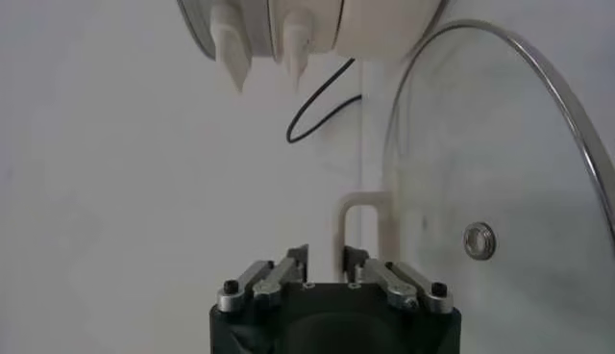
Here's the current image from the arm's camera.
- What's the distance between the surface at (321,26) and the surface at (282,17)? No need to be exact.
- ~3 cm
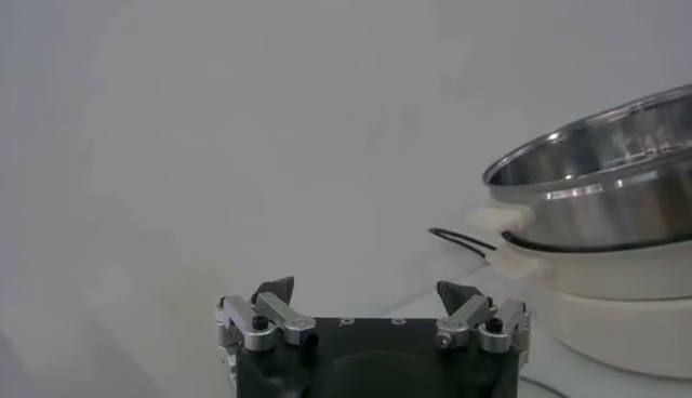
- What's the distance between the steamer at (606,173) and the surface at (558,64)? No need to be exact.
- ~50 cm
